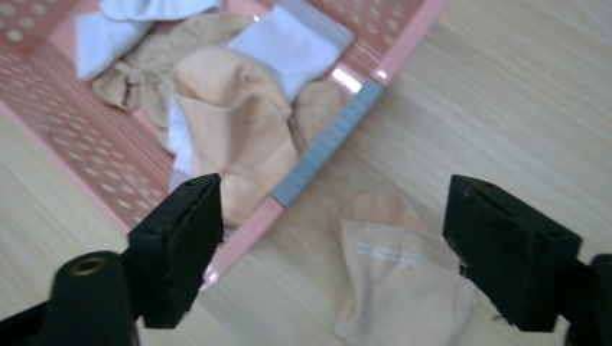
### Could you estimate how far the point at [350, 116] is from the camera? I need it in centimetres.
15.9

### Which is at less depth: the point at [31, 72] or the point at [246, 147]?
point at [246, 147]

### Find the distance between the point at [466, 75] and the camera. I need it in centimetres.
24.1

### How much distance lies between the point at [534, 38] and the point at [202, 120], point to point? I need it in centimetres.
25.4

